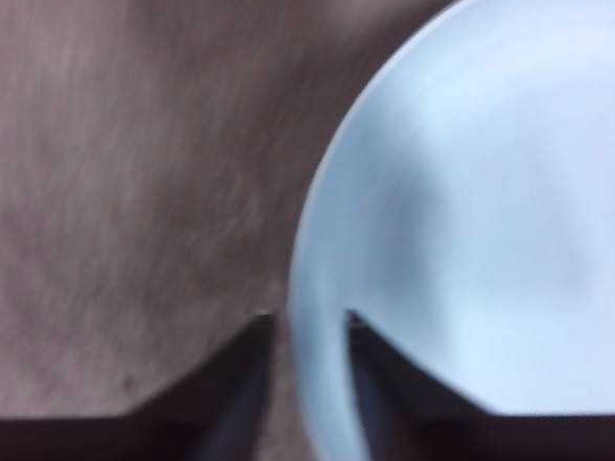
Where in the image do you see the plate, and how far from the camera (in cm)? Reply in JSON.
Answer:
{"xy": [470, 219], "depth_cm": 15.6}

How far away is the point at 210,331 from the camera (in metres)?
0.16

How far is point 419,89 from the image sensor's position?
0.14 meters

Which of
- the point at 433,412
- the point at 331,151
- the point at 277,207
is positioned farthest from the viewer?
the point at 277,207

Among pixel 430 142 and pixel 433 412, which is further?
pixel 430 142

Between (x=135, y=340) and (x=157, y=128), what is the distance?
0.237ft

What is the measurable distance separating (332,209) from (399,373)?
0.06 metres

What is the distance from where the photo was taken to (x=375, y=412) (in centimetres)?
9.8

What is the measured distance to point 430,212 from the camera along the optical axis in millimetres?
156

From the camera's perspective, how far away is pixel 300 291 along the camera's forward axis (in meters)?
0.14

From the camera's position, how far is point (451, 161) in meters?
0.16

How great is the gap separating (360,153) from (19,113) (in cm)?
11.7

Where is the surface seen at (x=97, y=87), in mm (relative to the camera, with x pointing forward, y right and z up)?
(163, -71, 49)

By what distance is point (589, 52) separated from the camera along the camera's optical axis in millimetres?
154

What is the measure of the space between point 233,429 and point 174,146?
102 millimetres

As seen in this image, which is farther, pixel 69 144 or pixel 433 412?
pixel 69 144

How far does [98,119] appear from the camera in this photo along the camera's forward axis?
0.532 ft

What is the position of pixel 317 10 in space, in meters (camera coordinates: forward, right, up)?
(0.162, 0.004, 0.075)
